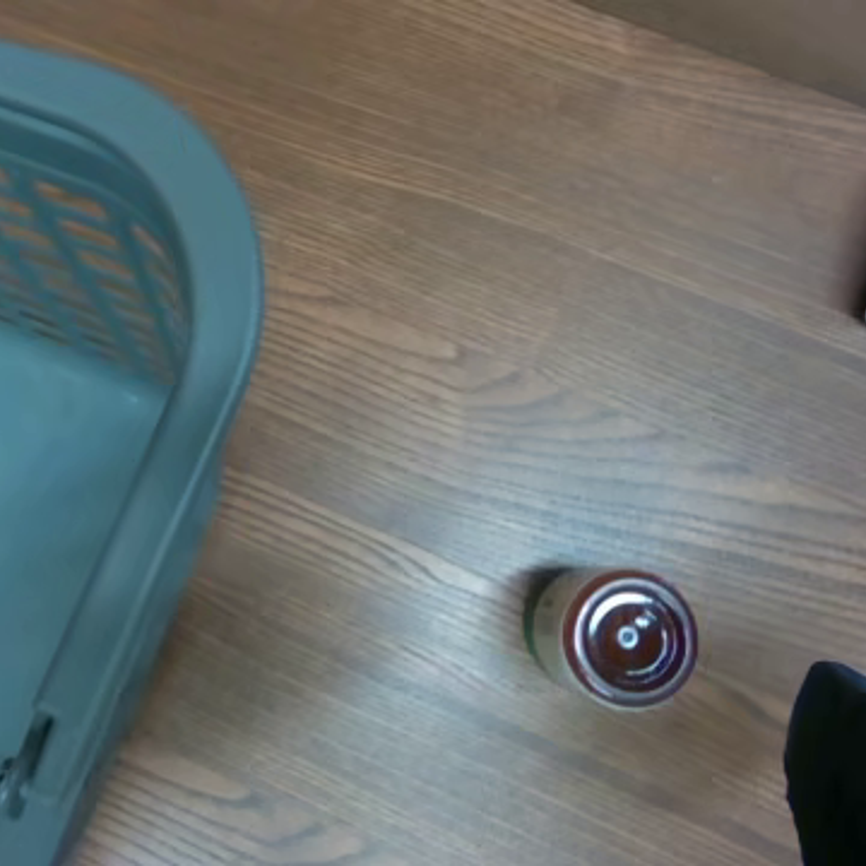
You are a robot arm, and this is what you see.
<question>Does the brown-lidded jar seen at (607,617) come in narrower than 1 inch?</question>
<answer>No</answer>
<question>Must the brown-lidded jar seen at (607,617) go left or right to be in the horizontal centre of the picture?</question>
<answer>Left</answer>
